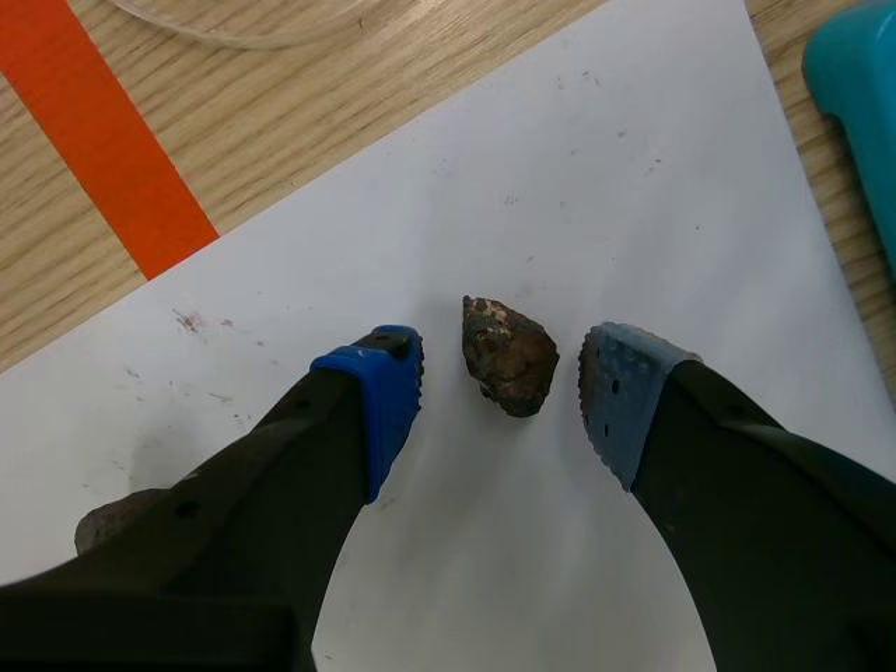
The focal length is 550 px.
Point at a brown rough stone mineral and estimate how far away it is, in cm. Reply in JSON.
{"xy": [511, 356], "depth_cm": 10.8}
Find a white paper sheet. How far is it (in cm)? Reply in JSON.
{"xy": [613, 178], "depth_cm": 11.7}
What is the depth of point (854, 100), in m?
0.10
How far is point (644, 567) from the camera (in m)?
0.14
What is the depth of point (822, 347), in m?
0.13
